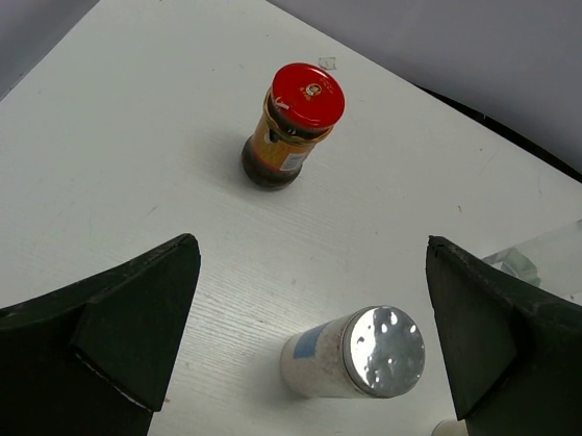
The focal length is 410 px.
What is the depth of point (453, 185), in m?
0.561
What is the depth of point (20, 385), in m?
0.064
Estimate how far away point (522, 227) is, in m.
0.580
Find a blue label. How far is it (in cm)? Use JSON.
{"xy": [306, 344], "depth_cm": 32.9}
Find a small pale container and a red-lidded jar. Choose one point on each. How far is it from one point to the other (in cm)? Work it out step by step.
Small pale container: at (369, 353), depth ≈ 25.9 cm
Red-lidded jar: at (304, 101), depth ≈ 34.1 cm
Difference in the image plane ≈ 18.5 cm
Depth difference = 34.1 − 25.9 = 8.2 cm
Distance = √(difference in the image plane² + depth difference²) = √(18.5² + 8.2²) = 20.2 cm
